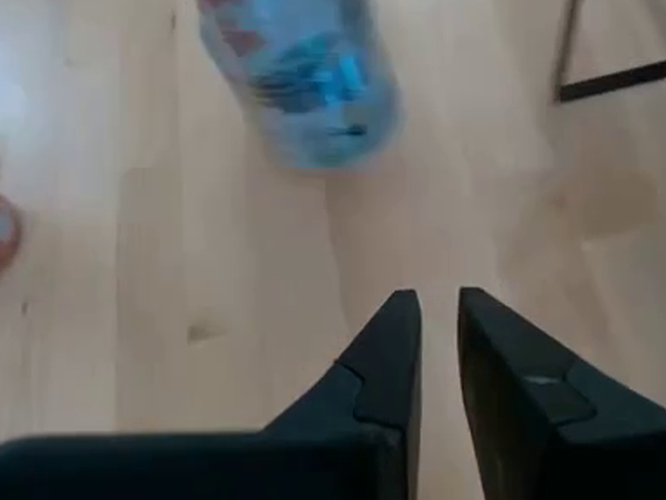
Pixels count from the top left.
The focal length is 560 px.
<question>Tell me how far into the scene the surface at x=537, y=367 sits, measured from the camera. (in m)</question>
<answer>About 0.073 metres.</answer>
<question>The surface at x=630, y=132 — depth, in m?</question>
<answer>About 0.319 metres.</answer>
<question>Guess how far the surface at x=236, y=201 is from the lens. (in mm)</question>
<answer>About 368 millimetres.</answer>
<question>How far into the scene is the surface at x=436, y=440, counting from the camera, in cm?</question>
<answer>About 28.7 centimetres.</answer>
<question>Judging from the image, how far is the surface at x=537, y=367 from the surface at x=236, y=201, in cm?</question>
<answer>About 31.1 centimetres.</answer>
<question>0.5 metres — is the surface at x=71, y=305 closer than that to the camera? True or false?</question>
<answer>True.</answer>
